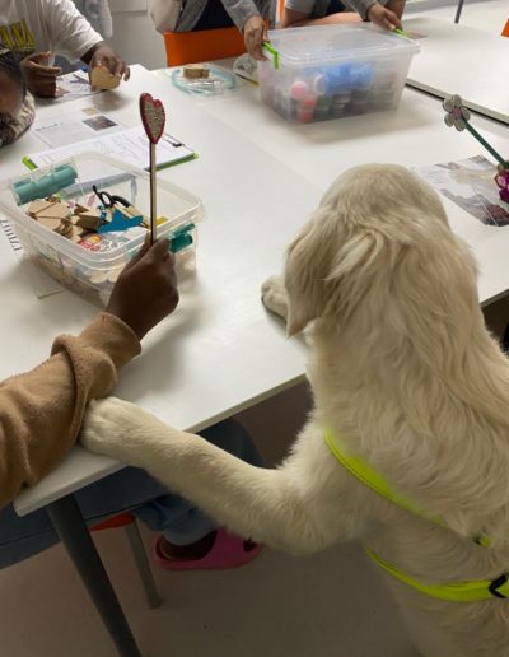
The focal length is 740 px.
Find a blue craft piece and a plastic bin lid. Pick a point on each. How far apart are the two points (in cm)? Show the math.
Blue craft piece: at (45, 183), depth: about 114.7 cm
Plastic bin lid: at (337, 43), depth: about 160.1 cm
Gap across the image: about 63.6 cm
Depth gap = 160.1 - 114.7 = 45.4 cm
Straight-line distance = sqrt(gap across the image^2 + depth gap^2) = sqrt(63.6^2 + 45.4^2) = 78.1 cm
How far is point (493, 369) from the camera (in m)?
0.87
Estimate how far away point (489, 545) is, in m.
0.89
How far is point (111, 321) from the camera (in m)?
0.97
